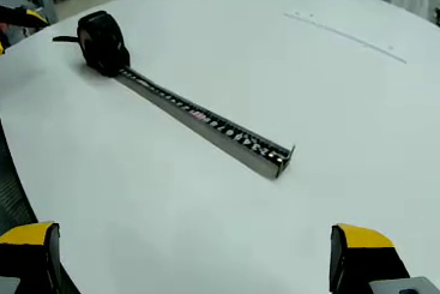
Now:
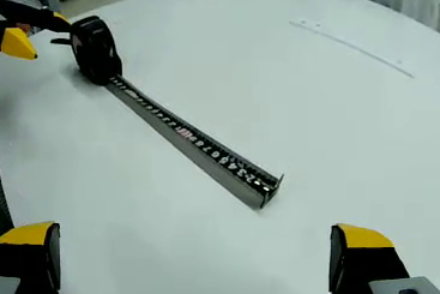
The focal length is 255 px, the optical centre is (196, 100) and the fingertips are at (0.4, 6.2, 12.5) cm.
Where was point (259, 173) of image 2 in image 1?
[272, 146]
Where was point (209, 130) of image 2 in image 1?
[220, 112]
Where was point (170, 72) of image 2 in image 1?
[176, 62]
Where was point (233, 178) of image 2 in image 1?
[248, 152]
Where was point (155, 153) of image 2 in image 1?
[167, 137]
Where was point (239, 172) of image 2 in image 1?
[253, 146]
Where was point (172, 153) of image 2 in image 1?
[186, 134]
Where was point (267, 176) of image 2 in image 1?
[279, 148]
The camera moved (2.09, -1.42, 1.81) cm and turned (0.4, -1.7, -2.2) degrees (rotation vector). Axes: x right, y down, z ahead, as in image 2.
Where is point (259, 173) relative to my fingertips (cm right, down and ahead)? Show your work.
In image 1: (272, 146)
Lens distortion: small
With the camera's turn undone = (272, 146) rotated by (-0.4, 1.7, 2.2) degrees = (279, 151)
Disparity in y = 151 - 173 = -22 px
Pixels from centre = 151 - 100 = 51 px
Depth = (focal length · move down - pixels from centre · move ahead) / disparity = (255 · (-1.42) - 51 · 1.81) / (-22) = (-362.1 - 92.31) / (-22) = -454.41 / (-22) = 20.7 cm
Right of the camera ≈ 5.3 cm
Down from the camera ≈ 6.2 cm
Offset = (right, down, depth) - fingertips = (5.3, 6.2, 20.7) - (0.4, 6.2, 12.5) = (4.9, 0.0, 8.2) cm
Between the fingers? no
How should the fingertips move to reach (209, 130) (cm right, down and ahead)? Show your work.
In image 1: (220, 112)
Lens distortion: small
With the camera's turn undone = (220, 112) rotated by (-0.4, 1.7, 2.2) degrees = (227, 115)
Disparity in x = 227 - 209 = 18 px
Pixels from centre = 227 - 196 = 31 px
Depth = (focal length · move right - pixels from centre · move ahead) / disparity = (255 · 2.09 - 31 · 1.81) / 18 = (532.95 - 56.11) / 18 = 476.84 / 18 = 26.5 cm
Right of the camera = (x - centre x) · depth / focal length = (209 - 196) · 26.5 / 255 = 1.4 cm
Down from the camera = (y - centre y) · depth / focal length = (130 - 100) · 26.5 / 255 = 3.1 cm
Offset = (right, down, depth) - fingertips = (1.4, 3.1, 26.5) - (0.4, 6.2, 12.5) = (1.0, -3.1, 14.0) cm
Between the fingers? no
